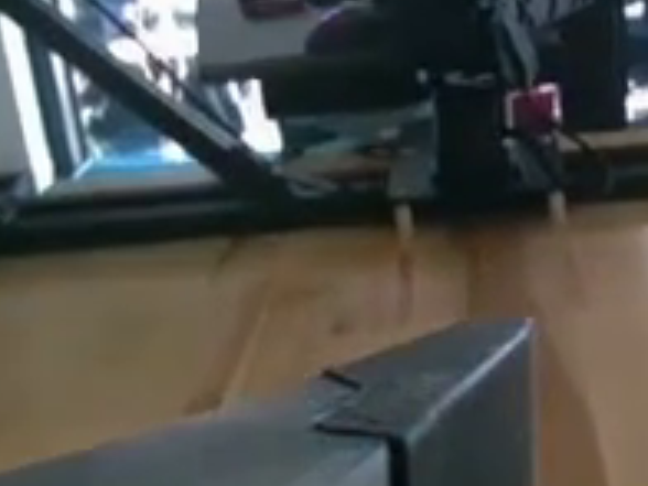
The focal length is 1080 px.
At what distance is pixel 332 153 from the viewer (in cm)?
89.5

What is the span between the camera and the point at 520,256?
0.673 m

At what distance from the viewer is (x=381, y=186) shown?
783 mm

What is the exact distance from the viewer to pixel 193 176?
0.848 m

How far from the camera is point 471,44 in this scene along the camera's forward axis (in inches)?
27.72

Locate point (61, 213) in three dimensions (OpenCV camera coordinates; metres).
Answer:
(-0.180, -0.023, 0.833)

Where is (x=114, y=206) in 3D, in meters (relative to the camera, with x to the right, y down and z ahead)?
(-0.145, -0.028, 0.830)

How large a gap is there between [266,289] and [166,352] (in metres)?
0.087

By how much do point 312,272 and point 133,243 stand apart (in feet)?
0.510

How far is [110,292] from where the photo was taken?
0.707 m

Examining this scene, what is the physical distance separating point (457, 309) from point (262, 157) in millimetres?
245

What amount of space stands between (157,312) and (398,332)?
153 millimetres

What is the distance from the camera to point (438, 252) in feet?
2.291

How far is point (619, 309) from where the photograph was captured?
58.0cm

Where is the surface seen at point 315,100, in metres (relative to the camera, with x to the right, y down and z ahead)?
(-0.004, -0.136, 1.051)

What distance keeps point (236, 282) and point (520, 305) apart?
187 mm

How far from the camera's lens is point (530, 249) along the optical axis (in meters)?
0.676
